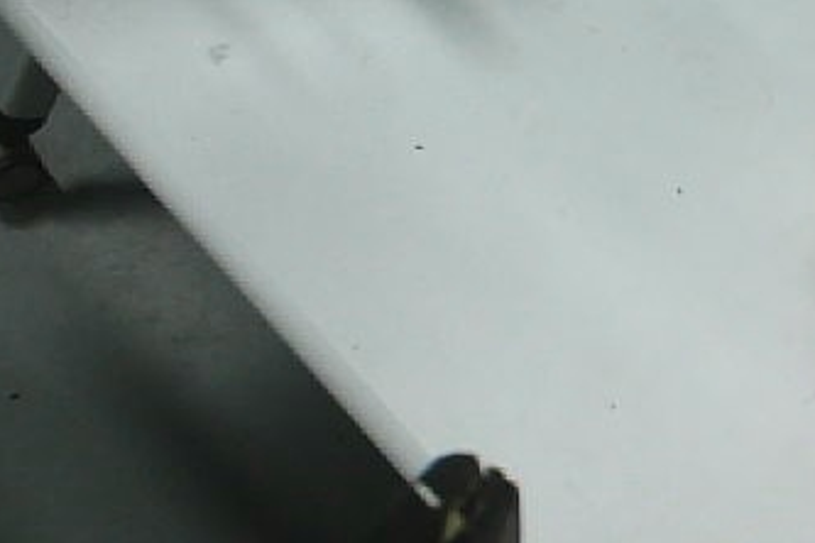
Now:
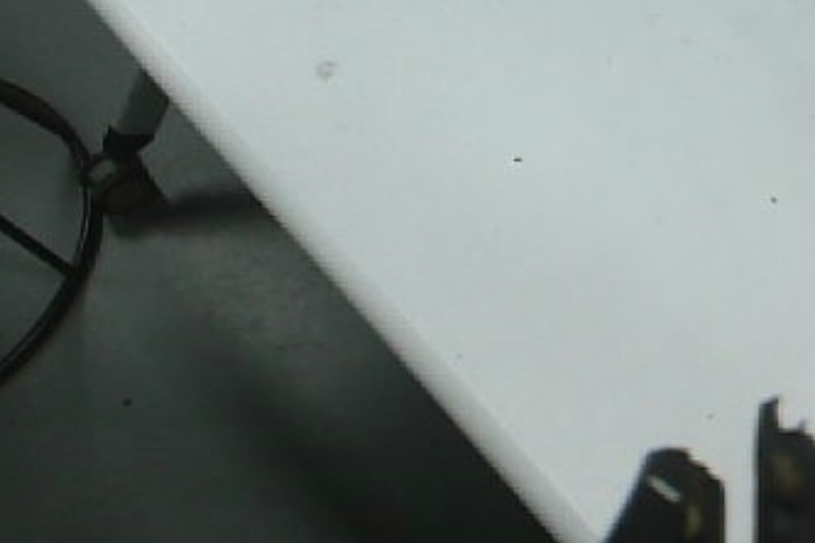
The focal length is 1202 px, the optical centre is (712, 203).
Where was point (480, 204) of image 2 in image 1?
[380, 192]
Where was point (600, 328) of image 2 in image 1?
[502, 320]
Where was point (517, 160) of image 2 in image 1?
[419, 147]
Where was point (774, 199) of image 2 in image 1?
[680, 190]
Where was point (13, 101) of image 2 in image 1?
out of view
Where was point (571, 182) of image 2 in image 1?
[474, 171]
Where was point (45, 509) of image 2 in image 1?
out of view
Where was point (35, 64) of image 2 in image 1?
out of view
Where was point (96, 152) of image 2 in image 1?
out of view
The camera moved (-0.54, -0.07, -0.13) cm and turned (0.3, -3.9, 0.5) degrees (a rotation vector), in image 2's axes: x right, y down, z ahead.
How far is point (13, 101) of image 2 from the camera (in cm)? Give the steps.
Same point in image 1: out of view, so can't triangulate
Depth by eye: about 142.5 cm
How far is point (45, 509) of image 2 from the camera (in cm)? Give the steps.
Same point in image 1: out of view, so can't triangulate
Depth by eye: about 121.1 cm
